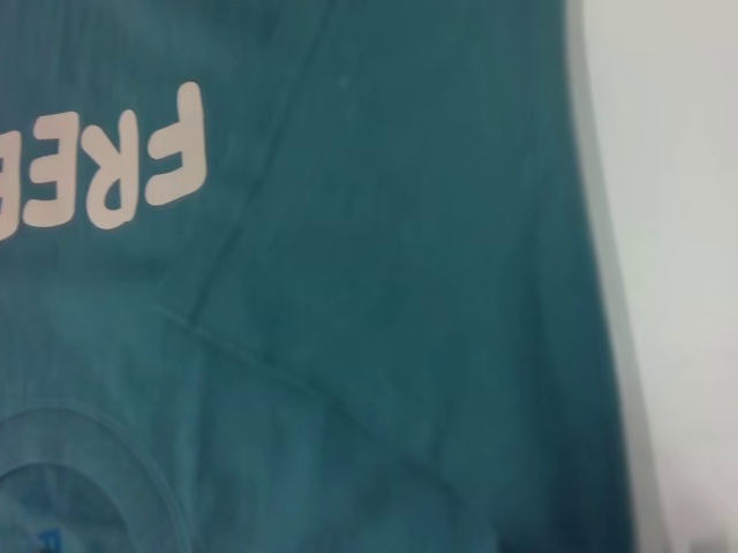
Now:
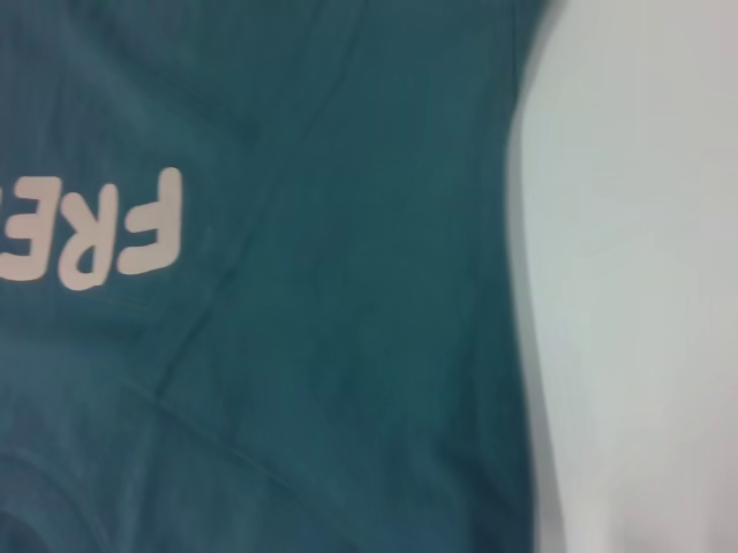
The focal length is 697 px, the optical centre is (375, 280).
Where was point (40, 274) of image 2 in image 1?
[69, 217]
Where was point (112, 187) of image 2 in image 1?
[130, 113]
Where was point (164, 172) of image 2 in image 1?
[181, 88]
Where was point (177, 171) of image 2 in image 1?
[194, 85]
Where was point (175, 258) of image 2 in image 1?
[203, 181]
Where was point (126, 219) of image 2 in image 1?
[148, 146]
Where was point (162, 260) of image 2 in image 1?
[189, 186]
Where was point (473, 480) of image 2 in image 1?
[555, 386]
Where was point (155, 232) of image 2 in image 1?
[179, 155]
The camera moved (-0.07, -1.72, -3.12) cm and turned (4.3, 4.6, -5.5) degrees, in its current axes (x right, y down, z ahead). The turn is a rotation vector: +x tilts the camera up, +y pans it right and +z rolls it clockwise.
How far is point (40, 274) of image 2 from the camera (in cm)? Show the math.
Same point in image 1: (69, 217)
Lens distortion: small
With the camera's turn undone = (69, 217) rotated by (-4.3, -4.6, 5.5) degrees = (7, 235)
Parallax in y = 235 - 274 = -39 px
Pixels from centre = 235 - 280 = -45 px
Depth = (focal length · move down - pixels from centre · move ahead) / parallax = (697 · (-1.72) - (-45) · (-3.12)) / (-39) = (-1198.84 - 140.4) / (-39) = -1339.24 / (-39) = 34.3 cm
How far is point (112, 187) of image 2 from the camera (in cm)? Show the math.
Same point in image 1: (130, 113)
Lens distortion: small
With the camera's turn undone = (130, 113) rotated by (-4.3, -4.6, 5.5) degrees = (85, 138)
Parallax in y = 138 - 187 = -49 px
Pixels from centre = 138 - 280 = -142 px
Depth = (focal length · move down - pixels from centre · move ahead) / parallax = (697 · (-1.72) - (-142) · (-3.12)) / (-49) = (-1198.84 - 443.04) / (-49) = -1641.88 / (-49) = 33.5 cm
